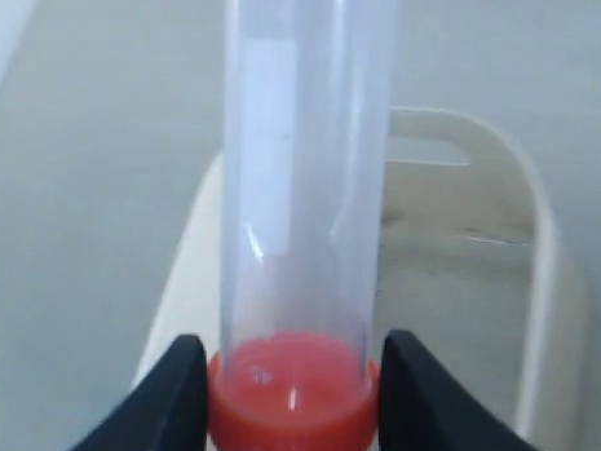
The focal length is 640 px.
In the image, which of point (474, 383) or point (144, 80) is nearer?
point (474, 383)

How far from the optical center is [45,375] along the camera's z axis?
556 millimetres

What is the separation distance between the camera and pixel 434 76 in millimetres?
448

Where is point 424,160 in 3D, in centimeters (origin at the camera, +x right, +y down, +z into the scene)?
(6.4, -3.4, 33.1)

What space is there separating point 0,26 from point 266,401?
0.788 meters

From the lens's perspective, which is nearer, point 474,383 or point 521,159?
point 521,159

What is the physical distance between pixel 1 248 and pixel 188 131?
249mm

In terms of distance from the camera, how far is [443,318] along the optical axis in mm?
382

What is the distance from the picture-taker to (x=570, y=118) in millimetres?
387

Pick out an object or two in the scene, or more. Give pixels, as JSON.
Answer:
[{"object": "clear capped tube", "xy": [301, 185]}]

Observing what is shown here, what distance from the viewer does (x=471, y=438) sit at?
0.082m

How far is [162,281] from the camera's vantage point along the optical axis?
519 millimetres

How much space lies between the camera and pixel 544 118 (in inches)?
15.60

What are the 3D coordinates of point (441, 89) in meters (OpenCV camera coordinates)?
(0.098, -0.094, 0.442)

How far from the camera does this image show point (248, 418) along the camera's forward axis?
0.348 feet

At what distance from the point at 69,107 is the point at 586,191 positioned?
0.523 metres

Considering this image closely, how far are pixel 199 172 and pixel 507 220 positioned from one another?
0.887 feet
